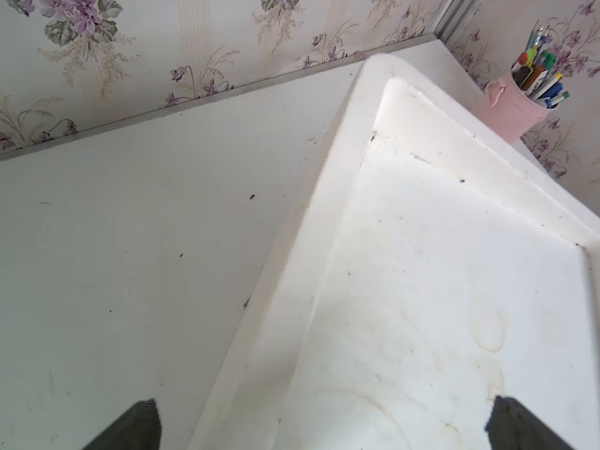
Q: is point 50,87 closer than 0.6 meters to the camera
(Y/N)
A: Y
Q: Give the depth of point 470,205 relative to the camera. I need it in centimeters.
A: Approximately 19.3 centimeters.
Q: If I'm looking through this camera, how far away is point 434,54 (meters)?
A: Roughly 0.667 meters.
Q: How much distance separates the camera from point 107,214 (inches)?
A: I'd say 15.0 inches.
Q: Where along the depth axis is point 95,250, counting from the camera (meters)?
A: Roughly 0.365 meters.
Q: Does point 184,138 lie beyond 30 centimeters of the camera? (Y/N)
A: Y
